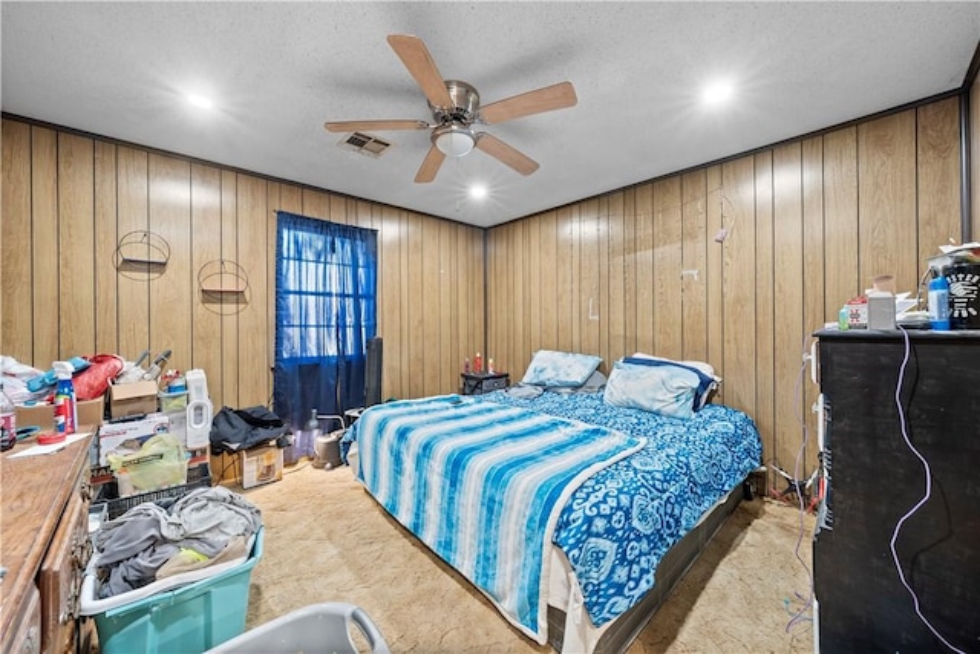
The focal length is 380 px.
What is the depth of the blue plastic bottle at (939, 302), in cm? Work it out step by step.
Endpoints: (939, 273), (942, 330)
Physical span ~ 17.4 cm
Span in pixels = sqrt((942 - 939)**2 + (330 - 273)**2) = 57 px
Depth = focal length * physical span / span in pixels = 380 * 17.4 / 57 = 116.0 cm
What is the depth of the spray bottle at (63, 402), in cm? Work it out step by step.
Endpoints: (61, 360), (67, 434)
Physical span ~ 35.3 cm
Span in pixels = sqrt((67 - 61)**2 + (434 - 360)**2) = 74 px
Depth = focal length * physical span / span in pixels = 380 * 35.3 / 74 = 181.3 cm
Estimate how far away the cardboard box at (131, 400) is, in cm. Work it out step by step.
Endpoints: (109, 399), (158, 399)
Physical span ~ 30.9 cm
Span in pixels = 158 - 109 = 49 px
Depth = focal length * physical span / span in pixels = 380 * 30.9 / 49 = 239.6 cm
